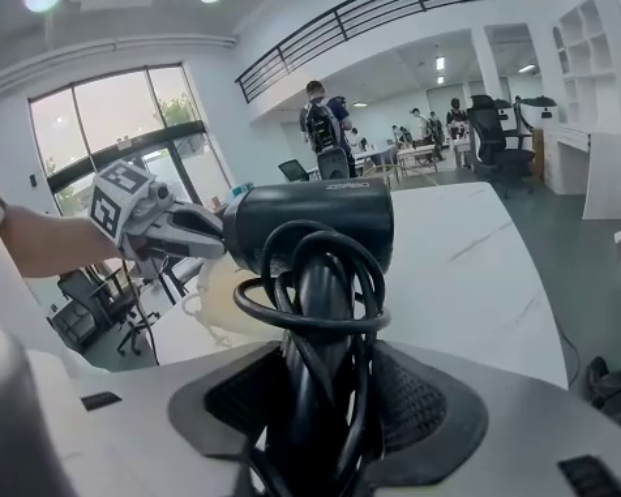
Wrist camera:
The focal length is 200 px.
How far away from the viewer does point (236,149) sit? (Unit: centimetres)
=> about 464.0 centimetres
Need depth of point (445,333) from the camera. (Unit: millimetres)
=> about 177 millimetres
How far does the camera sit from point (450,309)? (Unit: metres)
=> about 0.197 metres
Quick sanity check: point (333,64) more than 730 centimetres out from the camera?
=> nope
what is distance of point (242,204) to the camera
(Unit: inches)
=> about 5.1 inches
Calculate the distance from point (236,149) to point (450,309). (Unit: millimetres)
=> about 5556 millimetres
